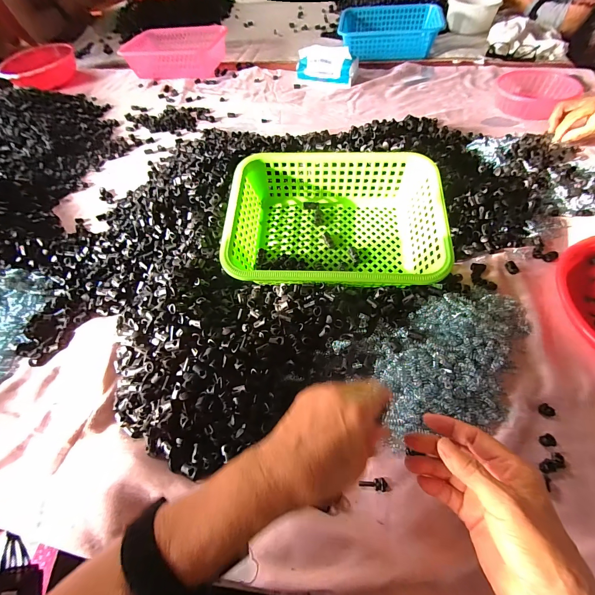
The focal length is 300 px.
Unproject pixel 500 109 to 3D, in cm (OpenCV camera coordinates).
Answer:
(49.2, -45.6, 71.7)

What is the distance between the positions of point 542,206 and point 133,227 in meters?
0.705

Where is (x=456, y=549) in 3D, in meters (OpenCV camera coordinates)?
(0.146, 0.232, 0.272)

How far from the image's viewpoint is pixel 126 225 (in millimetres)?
520

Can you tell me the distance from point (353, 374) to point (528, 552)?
212mm

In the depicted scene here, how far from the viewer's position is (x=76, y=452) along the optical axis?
345 mm

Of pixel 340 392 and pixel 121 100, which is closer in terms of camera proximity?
pixel 340 392

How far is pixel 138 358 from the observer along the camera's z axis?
0.388 meters

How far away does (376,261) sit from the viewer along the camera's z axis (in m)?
0.460

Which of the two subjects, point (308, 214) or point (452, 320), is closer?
point (452, 320)

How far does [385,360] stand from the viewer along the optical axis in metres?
0.376

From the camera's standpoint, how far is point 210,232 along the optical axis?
0.480 meters

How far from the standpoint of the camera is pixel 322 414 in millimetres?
238

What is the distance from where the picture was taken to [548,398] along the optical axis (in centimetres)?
35.1

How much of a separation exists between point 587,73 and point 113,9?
178.2cm

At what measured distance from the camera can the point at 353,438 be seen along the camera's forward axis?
0.748 feet

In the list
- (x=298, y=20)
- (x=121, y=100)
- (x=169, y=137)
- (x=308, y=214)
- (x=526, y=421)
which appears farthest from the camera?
(x=298, y=20)

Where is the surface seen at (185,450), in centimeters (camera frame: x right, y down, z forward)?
(-12.5, 17.1, 32.9)

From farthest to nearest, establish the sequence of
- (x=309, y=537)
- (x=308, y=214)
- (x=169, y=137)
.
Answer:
1. (x=169, y=137)
2. (x=308, y=214)
3. (x=309, y=537)

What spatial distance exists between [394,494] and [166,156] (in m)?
0.797

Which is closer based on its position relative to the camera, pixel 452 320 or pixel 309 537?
pixel 309 537

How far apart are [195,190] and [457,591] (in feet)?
1.925

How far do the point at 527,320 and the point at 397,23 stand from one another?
99.8cm
